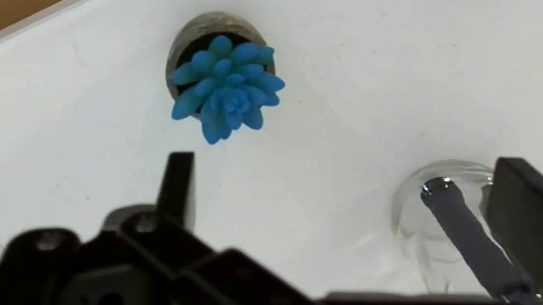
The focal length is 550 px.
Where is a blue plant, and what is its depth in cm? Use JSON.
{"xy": [234, 89], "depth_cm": 27.6}
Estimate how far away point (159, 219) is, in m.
0.12
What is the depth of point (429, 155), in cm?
39.4
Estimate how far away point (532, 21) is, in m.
0.35
